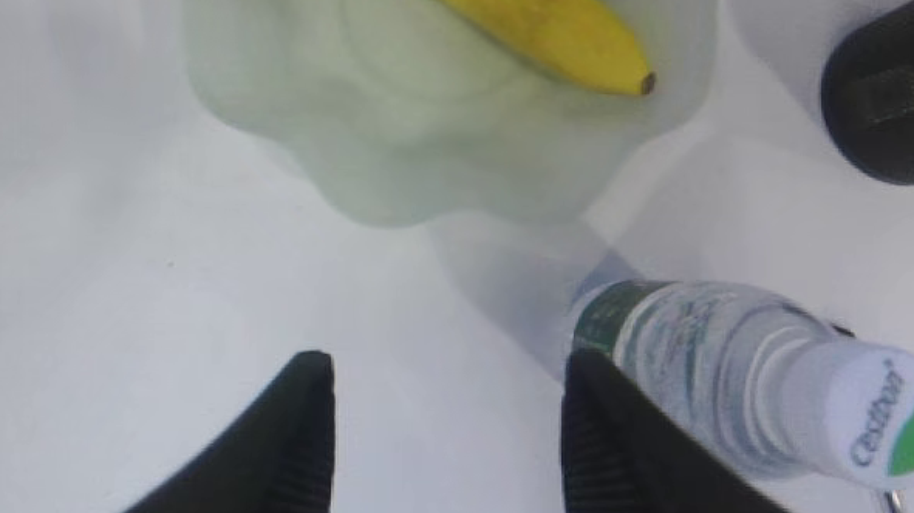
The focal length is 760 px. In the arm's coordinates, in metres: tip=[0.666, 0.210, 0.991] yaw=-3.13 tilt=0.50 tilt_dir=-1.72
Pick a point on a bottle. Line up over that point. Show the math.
Bottle: at (781, 396)
Going straight down, the gripper lands at: (399, 338)
Gap right in the image ≈ 0.083 m
Gap up in the image ≈ -0.005 m
Image right, in the arm's axes = (cos(yaw), sin(yaw)) = (cos(-3.13), sin(-3.13)) = (-1.000, -0.012)
Image up, in the arm's axes = (-sin(yaw), cos(yaw)) = (0.012, -1.000)
Move = gap right · image right + gap up · image up = 0.083 · (-1.000, -0.012) + (-0.005) · (0.012, -1.000) = (-0.083, 0.004) m
Target = tip + move = (0.666, 0.210) + (-0.083, 0.004) = (0.583, 0.214) m
Length of the move = √((-0.083)² + 0.004²) = 0.083 m
Lined up already (within 0.02 m)? 0.083 ≥ 0.02, so no
